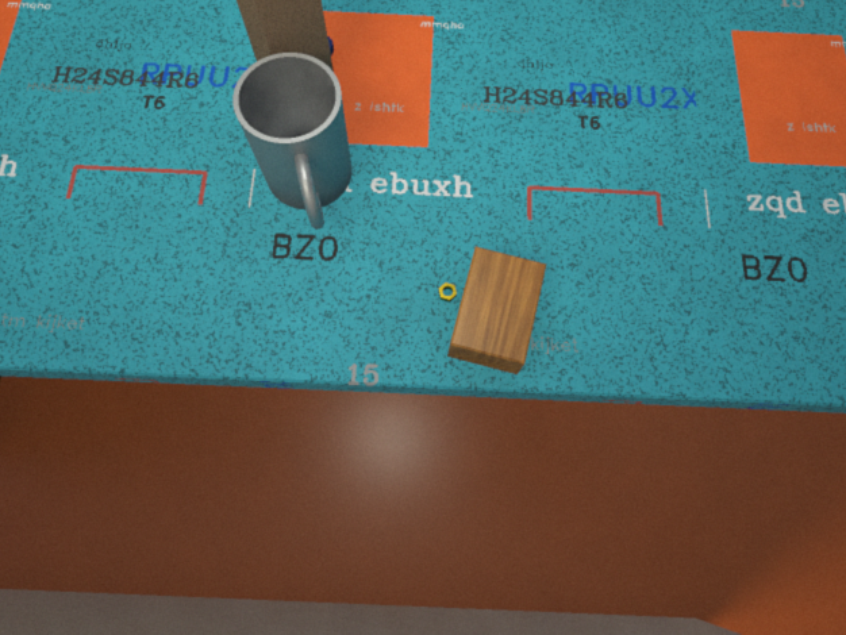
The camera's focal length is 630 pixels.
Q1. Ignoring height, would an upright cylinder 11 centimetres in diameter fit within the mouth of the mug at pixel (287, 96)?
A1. no

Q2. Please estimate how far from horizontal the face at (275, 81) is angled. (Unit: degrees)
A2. 89°

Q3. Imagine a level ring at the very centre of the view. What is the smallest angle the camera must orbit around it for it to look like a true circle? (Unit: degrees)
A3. 18°

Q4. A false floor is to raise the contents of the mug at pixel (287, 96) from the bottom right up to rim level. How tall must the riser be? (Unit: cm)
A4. 10 centimetres

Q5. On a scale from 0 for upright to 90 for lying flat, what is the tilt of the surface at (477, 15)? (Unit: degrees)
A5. 90°

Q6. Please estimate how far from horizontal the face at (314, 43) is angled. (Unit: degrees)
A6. 90°

